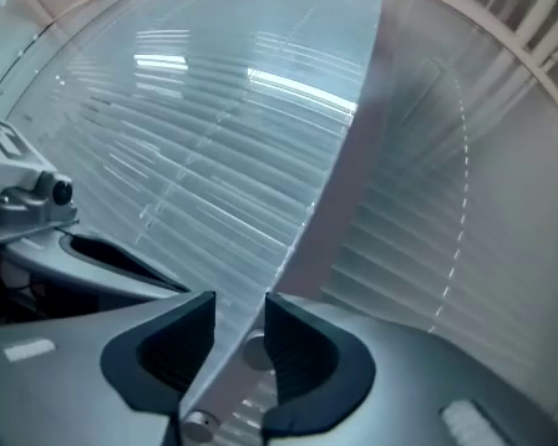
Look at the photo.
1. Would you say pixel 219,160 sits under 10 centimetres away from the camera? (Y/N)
N.
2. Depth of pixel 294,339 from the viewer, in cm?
About 8.6 centimetres.
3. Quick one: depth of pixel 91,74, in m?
About 0.212 metres.
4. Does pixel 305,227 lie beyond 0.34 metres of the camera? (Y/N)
N.
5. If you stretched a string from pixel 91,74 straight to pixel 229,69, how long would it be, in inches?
About 14.3 inches.
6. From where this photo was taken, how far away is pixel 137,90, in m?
About 0.212 metres.
